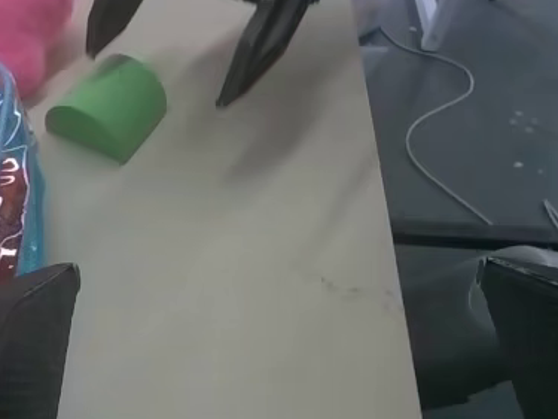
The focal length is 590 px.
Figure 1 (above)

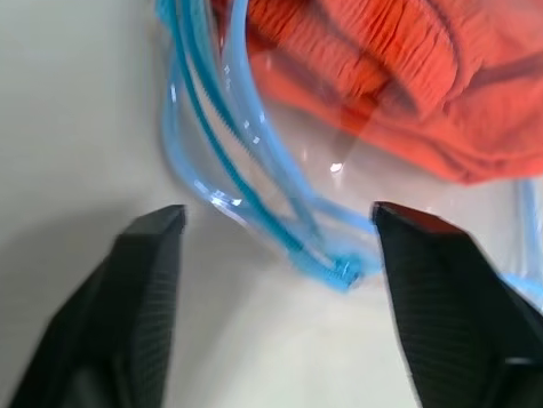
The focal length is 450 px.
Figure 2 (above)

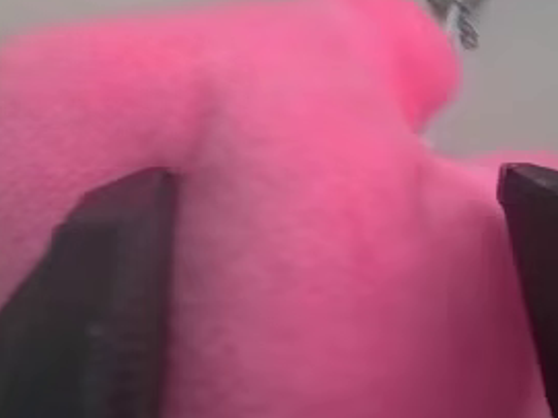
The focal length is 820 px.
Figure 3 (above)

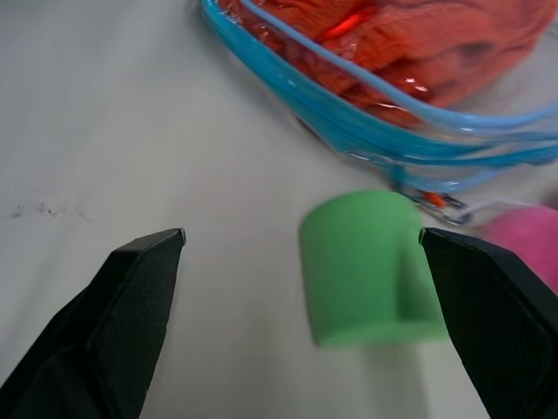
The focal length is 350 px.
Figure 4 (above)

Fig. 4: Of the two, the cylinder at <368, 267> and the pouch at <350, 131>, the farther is the pouch.
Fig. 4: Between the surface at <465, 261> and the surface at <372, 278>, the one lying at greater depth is the surface at <372, 278>.
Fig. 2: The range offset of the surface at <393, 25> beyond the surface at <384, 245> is 2.1 centimetres.
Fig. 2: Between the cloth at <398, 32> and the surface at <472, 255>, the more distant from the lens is the cloth at <398, 32>.
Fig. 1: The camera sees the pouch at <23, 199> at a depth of 24.5 centimetres.
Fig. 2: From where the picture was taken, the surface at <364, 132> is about 14.3 centimetres away.
